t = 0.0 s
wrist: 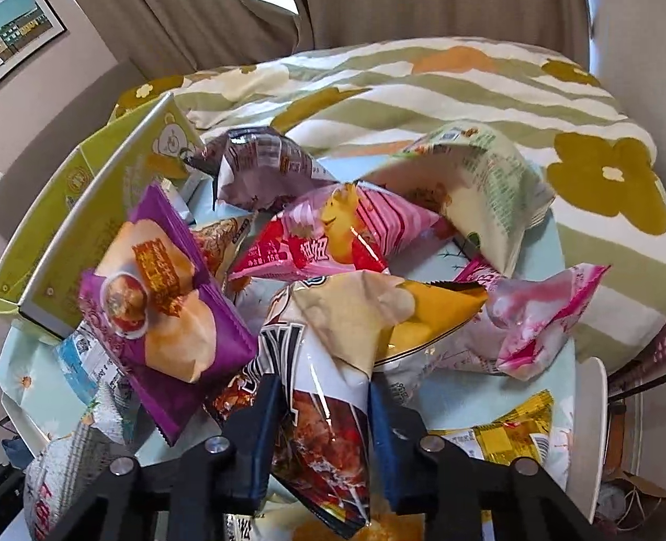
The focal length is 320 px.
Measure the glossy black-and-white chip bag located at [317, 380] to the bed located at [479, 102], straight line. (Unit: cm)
Just about 75.4 centimetres.
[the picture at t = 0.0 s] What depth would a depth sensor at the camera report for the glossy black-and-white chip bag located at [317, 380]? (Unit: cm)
The glossy black-and-white chip bag located at [317, 380] sits about 10.4 centimetres away.
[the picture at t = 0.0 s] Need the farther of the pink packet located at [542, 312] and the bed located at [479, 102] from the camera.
The bed is the farther one.
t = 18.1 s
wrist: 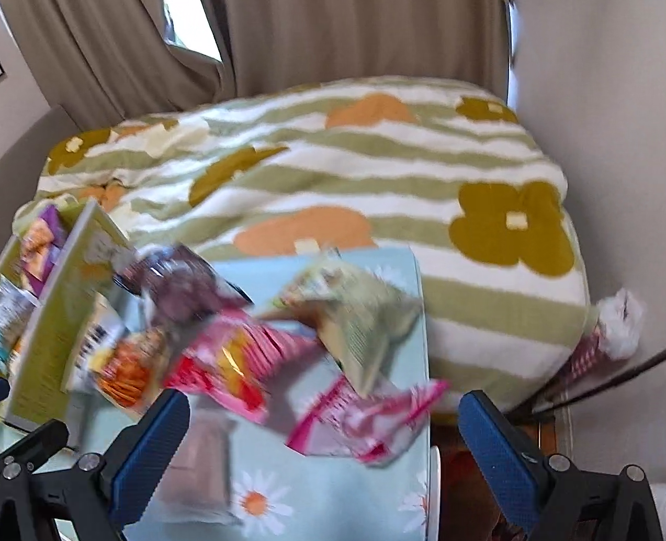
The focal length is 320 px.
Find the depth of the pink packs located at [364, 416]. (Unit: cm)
20.9 centimetres, roughly.
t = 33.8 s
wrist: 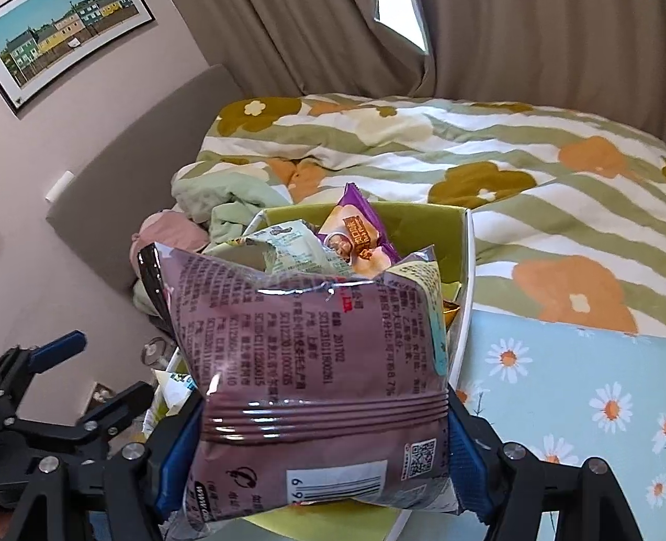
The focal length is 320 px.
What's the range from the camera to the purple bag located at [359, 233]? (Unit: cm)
Maybe 29.7 centimetres.
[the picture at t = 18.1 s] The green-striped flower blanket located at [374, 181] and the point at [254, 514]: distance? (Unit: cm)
67.0 centimetres or so.
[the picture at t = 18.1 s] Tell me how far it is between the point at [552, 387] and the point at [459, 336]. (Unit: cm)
They're about 49.8 centimetres apart.
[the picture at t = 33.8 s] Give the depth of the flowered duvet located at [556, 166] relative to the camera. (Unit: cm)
Roughly 68.4 centimetres from the viewpoint.
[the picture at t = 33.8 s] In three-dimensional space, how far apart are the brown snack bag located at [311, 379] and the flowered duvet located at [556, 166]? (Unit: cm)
About 92.0 centimetres apart.
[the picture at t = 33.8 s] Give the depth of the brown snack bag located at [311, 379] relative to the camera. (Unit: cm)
Close to 8.2 centimetres.
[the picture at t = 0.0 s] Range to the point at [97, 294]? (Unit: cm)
Somewhere near 13.1 centimetres.
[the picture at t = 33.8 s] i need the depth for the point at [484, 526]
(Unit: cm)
Its depth is about 20.4 centimetres.
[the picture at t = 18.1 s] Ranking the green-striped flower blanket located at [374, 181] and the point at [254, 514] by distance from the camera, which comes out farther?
the green-striped flower blanket located at [374, 181]
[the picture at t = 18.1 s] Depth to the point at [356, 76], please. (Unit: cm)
The point at [356, 76] sits about 117.9 centimetres away.
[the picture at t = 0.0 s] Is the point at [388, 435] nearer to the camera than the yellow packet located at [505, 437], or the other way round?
The closer one is the point at [388, 435].
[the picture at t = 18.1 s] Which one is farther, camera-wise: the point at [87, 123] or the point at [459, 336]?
My answer is the point at [87, 123].
